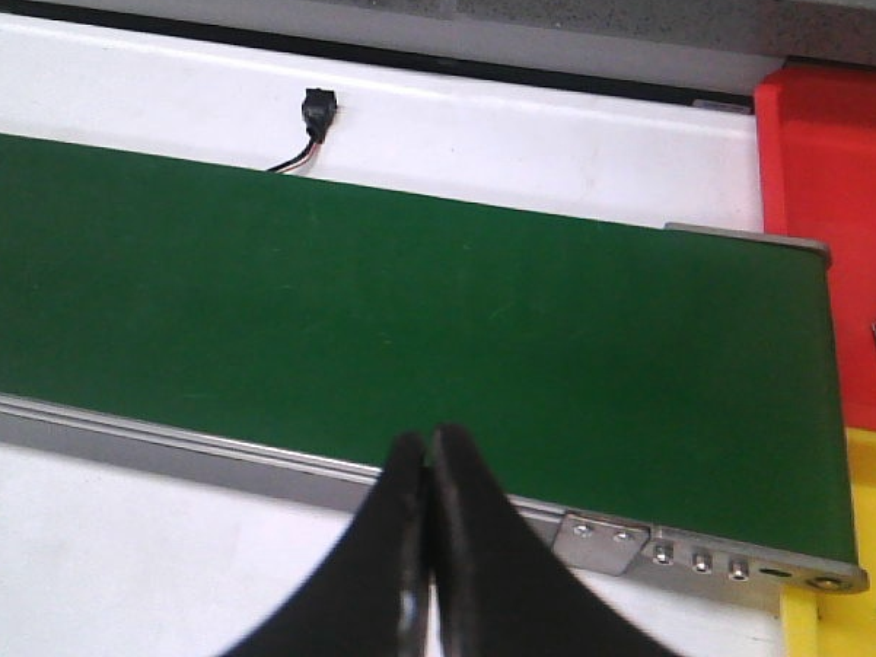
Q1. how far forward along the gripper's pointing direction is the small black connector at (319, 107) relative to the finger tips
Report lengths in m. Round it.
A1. Projected onto the approach axis, the distance from the fingertips to the small black connector at (319, 107) comes to 0.41 m.

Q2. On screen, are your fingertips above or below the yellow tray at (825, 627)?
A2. In the frame, the fingertips are above the yellow tray at (825, 627).

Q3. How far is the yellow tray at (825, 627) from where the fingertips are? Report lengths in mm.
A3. Straight-line range from the fingertips to the yellow tray at (825, 627): 290 mm.

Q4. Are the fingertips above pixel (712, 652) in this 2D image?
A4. Yes.

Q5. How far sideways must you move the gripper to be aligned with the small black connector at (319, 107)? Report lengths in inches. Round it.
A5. Measured sideways from the fingers, the position of the small black connector at (319, 107) is 3 in left.

